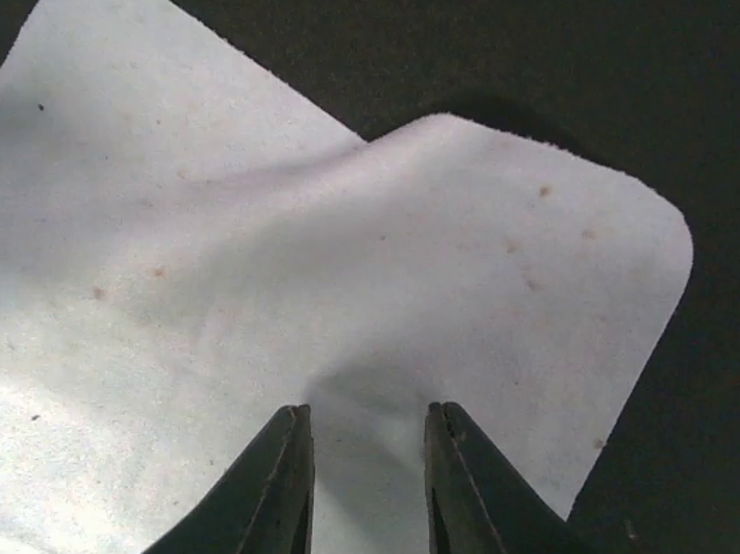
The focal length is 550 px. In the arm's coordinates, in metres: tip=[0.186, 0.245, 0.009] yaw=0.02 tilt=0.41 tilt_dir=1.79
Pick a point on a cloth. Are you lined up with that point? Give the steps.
Cloth: pixel (159, 253)
Spot straight below the gripper: (370, 427)
Offset right in the picture: about -0.038 m
Offset up in the picture: about 0.031 m
Picture right, in the arm's axes = (cos(yaw), sin(yaw)) = (cos(0.02), sin(0.02)) = (1.000, 0.020)
Picture up, in the arm's axes = (-sin(yaw), cos(yaw)) = (-0.020, 1.000)
Move = offset right * picture right + offset up * picture up = -0.038 * (1.000, 0.020) + 0.031 * (-0.020, 1.000) = (-0.039, 0.030) m
Target = tip + move = (0.186, 0.245) + (-0.039, 0.030) = (0.147, 0.275) m
Distance to move = sqrt((-0.039)^2 + 0.030^2) = 0.049 m
Lined up (within 0.02 m)? 0.049 >= 0.02, so no
